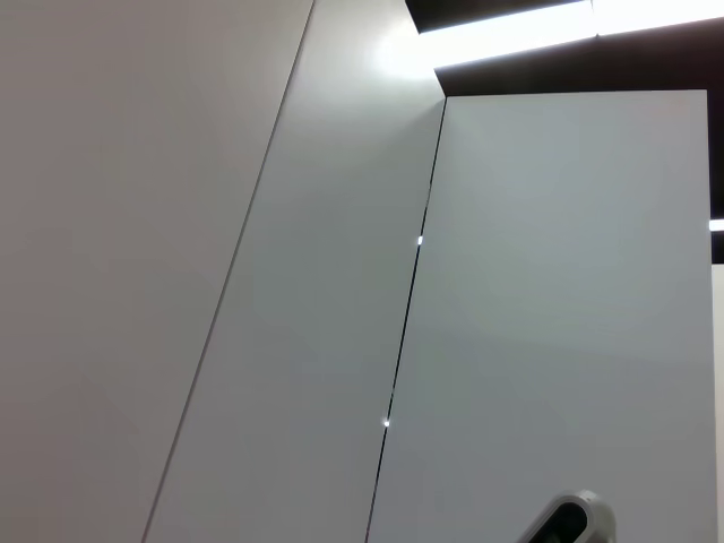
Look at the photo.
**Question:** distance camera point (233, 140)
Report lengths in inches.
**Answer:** about 24.5 inches

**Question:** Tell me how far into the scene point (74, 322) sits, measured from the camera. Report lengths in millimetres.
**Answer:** about 462 millimetres

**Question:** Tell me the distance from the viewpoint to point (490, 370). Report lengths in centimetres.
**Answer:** about 94.0 centimetres

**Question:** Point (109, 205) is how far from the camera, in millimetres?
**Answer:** about 488 millimetres

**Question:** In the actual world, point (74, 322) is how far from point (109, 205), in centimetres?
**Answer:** about 8.6 centimetres

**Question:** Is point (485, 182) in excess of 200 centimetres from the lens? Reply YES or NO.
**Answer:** NO

